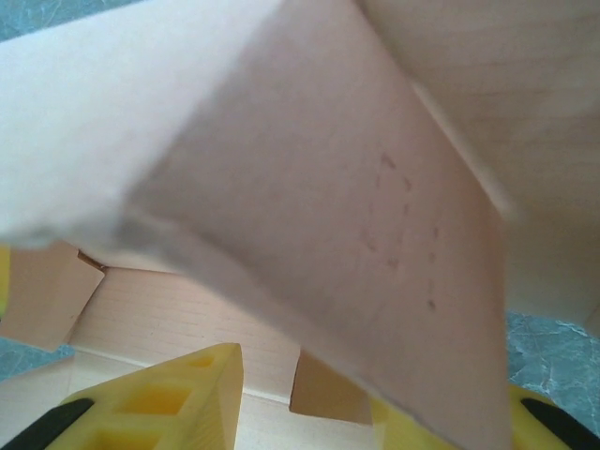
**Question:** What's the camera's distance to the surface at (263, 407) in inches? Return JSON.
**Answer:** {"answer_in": 5.2}

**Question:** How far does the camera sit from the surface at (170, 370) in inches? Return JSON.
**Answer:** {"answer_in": 3.0}

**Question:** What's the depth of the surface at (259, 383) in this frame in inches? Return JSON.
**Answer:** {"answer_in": 5.1}

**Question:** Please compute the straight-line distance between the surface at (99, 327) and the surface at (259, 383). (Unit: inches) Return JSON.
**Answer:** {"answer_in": 3.0}

